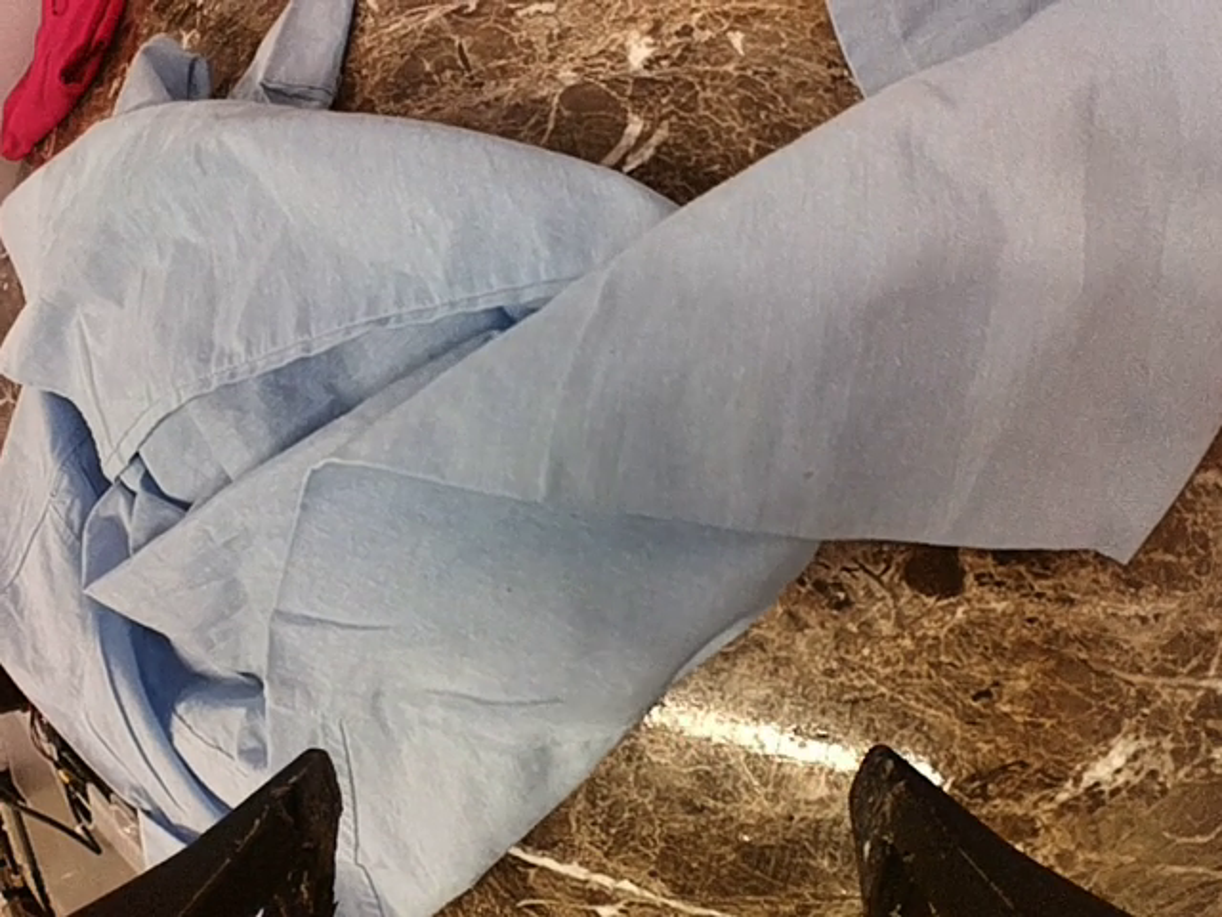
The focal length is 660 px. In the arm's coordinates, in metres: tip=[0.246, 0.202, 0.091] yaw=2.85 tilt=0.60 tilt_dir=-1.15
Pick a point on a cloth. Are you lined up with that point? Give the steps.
Cloth: pixel (405, 463)
Going straight down, the gripper lands at: (722, 653)
Gap right in the image ~ -0.045 m
Gap up in the image ~ 0.051 m
Image right, in the arm's axes = (cos(yaw), sin(yaw)) = (cos(2.85), sin(2.85)) = (-0.958, 0.287)
Image up, in the arm's axes = (-sin(yaw), cos(yaw)) = (-0.287, -0.958)
Move = gap right * image right + gap up * image up = -0.045 * (-0.958, 0.287) + 0.051 * (-0.287, -0.958) = (0.028, -0.062) m
Target = tip + move = (0.246, 0.202) + (0.028, -0.062) = (0.274, 0.140) m
Distance to move = sqrt(0.028**2 + (-0.062)**2) = 0.068 m
Lined up (within 0.02 m)? 0.068 >= 0.02, so no
